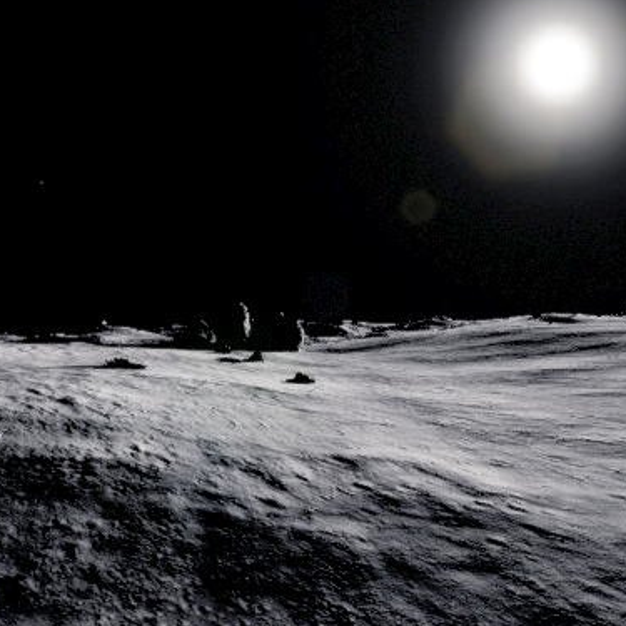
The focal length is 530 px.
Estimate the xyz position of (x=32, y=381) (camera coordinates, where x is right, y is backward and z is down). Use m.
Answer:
(-12.97, -27.76, 3.03)

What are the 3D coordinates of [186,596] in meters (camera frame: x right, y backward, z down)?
(-2.37, -11.73, 5.50)

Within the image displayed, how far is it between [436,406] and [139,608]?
23.8m

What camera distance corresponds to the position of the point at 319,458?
19610mm

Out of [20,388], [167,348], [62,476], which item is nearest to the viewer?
[62,476]

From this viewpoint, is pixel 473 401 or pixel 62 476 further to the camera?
pixel 473 401

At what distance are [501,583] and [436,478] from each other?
628 centimetres

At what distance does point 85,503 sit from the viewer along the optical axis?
597 inches

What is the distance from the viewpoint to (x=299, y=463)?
18.9m

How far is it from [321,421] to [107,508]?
11512 millimetres

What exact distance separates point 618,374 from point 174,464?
43.1 meters

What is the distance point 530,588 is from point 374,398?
78.0ft

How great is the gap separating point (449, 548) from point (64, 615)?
8.13 meters

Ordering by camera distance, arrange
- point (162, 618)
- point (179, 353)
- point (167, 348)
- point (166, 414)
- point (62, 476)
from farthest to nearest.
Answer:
point (167, 348) > point (179, 353) > point (166, 414) > point (62, 476) > point (162, 618)

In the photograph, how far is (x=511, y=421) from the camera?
2763 centimetres

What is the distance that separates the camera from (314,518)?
14913 millimetres

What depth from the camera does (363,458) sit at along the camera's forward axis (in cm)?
1982

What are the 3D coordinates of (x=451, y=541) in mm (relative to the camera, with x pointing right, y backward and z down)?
(3543, -13763, 5627)

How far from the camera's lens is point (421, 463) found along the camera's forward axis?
19.5 metres

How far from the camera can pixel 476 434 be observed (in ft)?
79.8

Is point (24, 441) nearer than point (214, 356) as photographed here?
Yes

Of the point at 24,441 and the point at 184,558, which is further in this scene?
the point at 24,441

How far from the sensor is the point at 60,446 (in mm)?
18603
